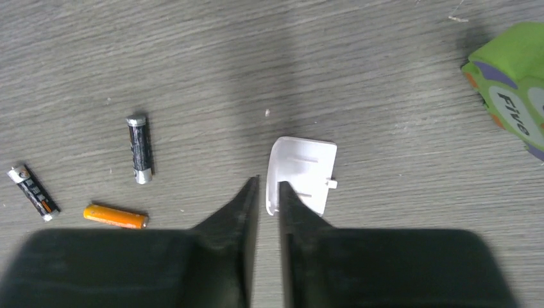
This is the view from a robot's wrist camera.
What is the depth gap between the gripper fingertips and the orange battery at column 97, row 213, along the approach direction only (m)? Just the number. 0.007
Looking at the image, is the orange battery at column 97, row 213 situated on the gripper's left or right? left
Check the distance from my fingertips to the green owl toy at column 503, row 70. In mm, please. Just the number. 109
